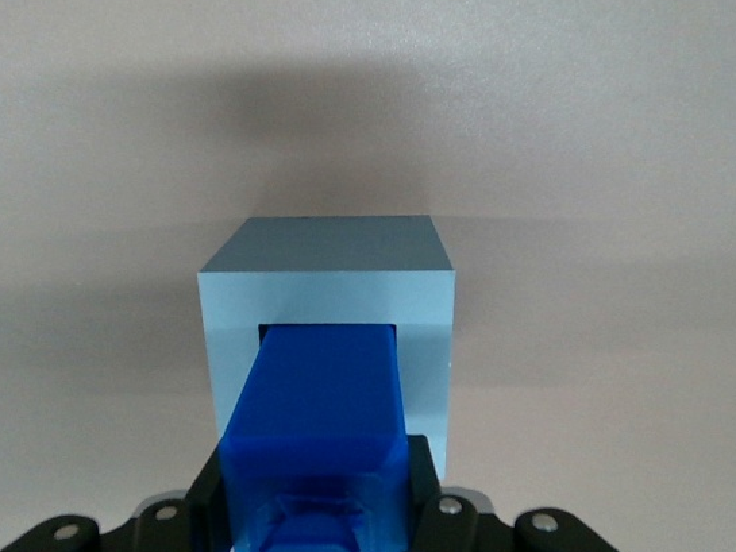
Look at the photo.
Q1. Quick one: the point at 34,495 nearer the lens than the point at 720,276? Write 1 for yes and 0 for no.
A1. 0

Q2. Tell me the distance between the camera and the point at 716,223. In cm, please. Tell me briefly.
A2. It's roughly 25.6 centimetres from the lens.

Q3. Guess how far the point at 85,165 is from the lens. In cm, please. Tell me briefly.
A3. Close to 24.8 centimetres.

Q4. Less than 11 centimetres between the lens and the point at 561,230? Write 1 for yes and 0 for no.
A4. 0

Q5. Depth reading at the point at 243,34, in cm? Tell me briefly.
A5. About 22.9 centimetres.

